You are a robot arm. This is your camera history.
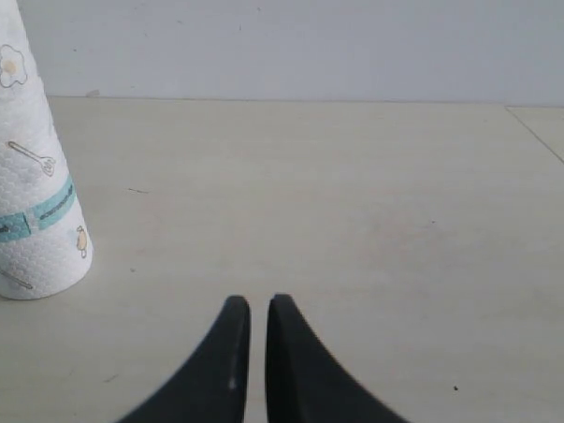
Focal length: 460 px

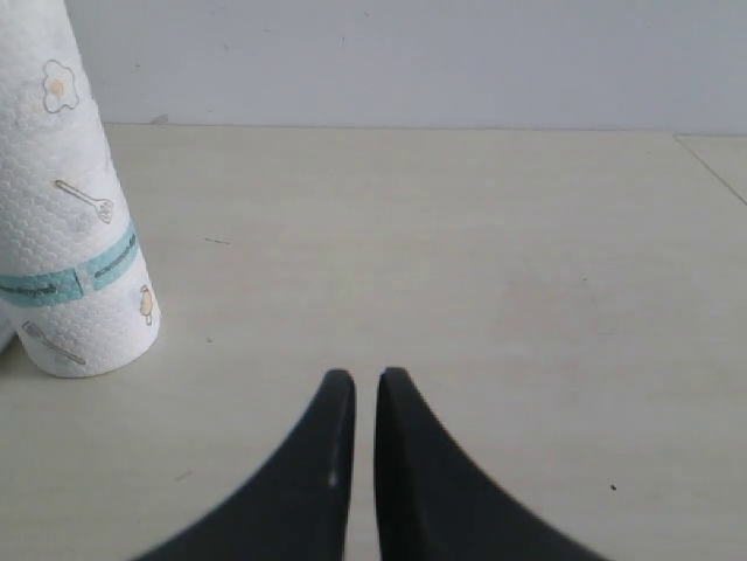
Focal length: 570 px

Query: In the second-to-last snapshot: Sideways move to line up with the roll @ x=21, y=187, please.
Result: 155 mm left
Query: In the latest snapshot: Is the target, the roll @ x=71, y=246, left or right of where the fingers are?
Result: left
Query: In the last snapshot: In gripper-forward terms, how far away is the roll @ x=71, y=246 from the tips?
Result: 189 mm
